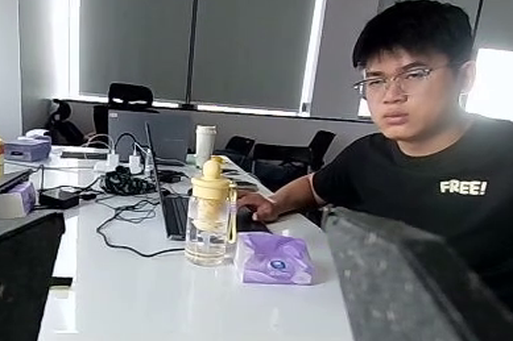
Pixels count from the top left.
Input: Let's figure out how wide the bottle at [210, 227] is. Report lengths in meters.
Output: 0.082 meters
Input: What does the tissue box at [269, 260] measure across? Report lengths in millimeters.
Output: 83 millimeters
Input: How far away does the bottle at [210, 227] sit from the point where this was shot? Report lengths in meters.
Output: 0.703 meters
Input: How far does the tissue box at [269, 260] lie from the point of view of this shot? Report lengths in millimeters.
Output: 663 millimeters
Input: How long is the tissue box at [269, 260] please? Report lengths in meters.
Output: 0.127 meters
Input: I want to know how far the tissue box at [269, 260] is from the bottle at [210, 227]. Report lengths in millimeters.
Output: 118 millimeters
